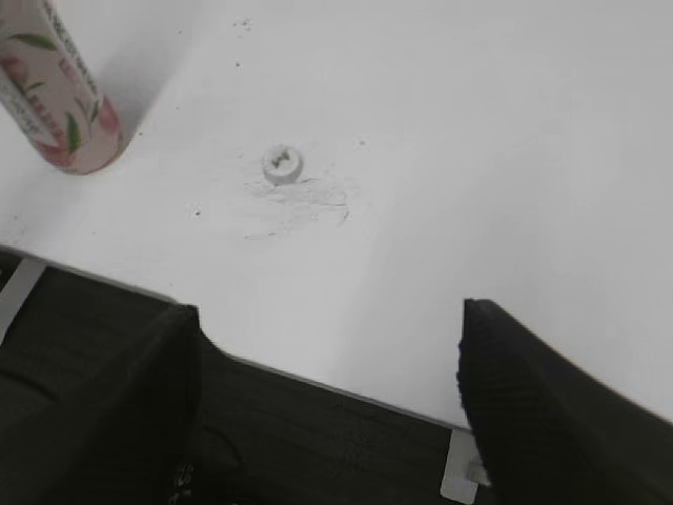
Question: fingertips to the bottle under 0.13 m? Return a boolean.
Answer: false

